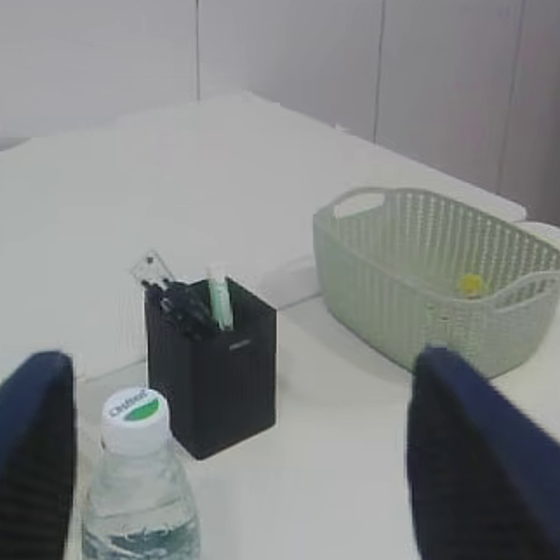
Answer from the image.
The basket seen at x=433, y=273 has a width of 214 mm.
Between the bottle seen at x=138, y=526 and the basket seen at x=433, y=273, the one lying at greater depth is the basket.
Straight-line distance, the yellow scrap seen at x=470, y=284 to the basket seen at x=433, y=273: 55 mm.
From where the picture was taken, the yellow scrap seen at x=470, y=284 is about 806 mm away.
